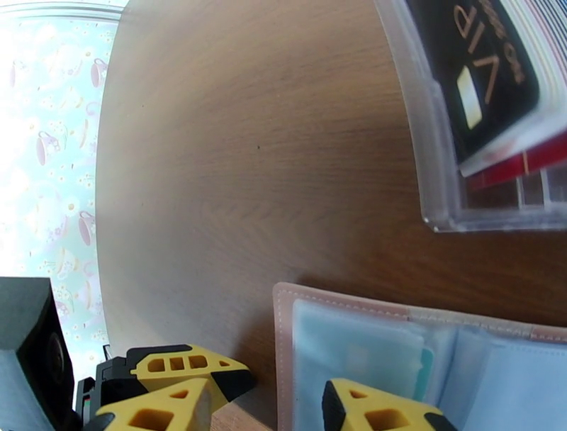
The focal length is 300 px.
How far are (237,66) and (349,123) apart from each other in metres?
0.081

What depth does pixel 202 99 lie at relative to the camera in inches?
6.60

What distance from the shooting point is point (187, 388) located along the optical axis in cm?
7.7

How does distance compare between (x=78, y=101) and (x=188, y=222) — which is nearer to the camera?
(x=188, y=222)

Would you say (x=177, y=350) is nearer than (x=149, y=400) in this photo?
No

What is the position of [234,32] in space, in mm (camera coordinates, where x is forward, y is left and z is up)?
(141, 25, 118)

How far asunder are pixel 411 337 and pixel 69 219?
574 millimetres

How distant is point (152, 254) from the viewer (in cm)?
24.3

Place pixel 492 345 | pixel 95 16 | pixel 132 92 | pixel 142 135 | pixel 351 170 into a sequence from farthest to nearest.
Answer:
pixel 95 16
pixel 132 92
pixel 142 135
pixel 351 170
pixel 492 345

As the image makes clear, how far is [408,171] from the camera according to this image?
8.7 cm

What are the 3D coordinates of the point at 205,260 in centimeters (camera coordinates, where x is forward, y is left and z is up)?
(17.7, 4.4, -1.5)

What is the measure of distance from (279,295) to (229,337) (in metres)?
0.056

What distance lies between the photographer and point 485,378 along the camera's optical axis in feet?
0.220

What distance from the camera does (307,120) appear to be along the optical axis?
0.113 m

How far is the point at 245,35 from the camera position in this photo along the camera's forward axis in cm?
13.5

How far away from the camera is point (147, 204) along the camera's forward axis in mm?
241

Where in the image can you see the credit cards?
(488,63)

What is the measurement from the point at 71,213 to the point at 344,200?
541mm
